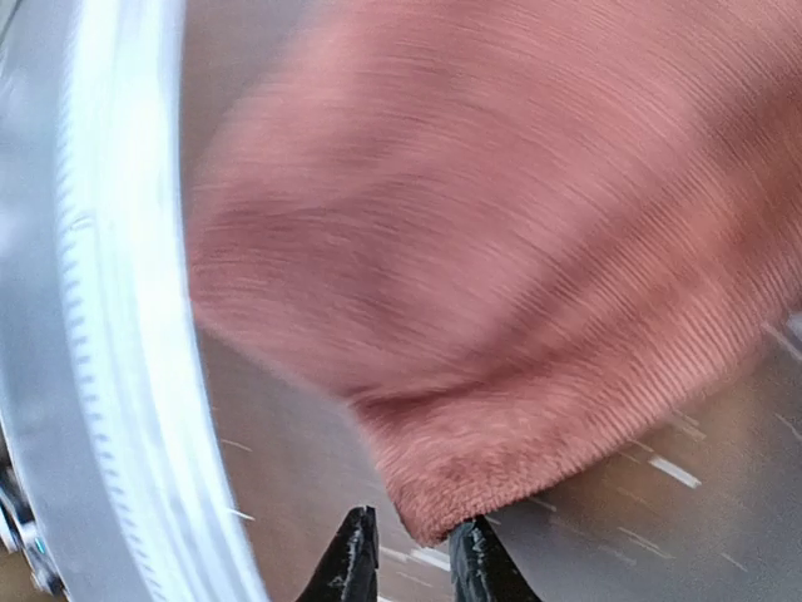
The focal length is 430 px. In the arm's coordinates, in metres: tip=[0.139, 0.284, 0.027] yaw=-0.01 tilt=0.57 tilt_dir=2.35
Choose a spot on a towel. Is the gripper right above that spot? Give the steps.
Towel: pixel (503, 225)
Where the gripper would land: (417, 522)
Error right in the image ~ 0.018 m
Error up in the image ~ 0.071 m
Image right, in the arm's axes = (cos(yaw), sin(yaw)) = (cos(-0.01), sin(-0.01)) = (1.000, -0.010)
Image up, in the arm's axes = (-sin(yaw), cos(yaw)) = (0.010, 1.000)
Move = error right * image right + error up * image up = 0.018 * (1.000, -0.010) + 0.071 * (0.010, 1.000) = (0.019, 0.071) m
Goal = tip + move = (0.139, 0.284) + (0.019, 0.071) = (0.158, 0.355) m
Distance to move = sqrt(0.019**2 + 0.071**2) = 0.073 m
Lined up (within 0.02 m)? 0.073 >= 0.02, so no
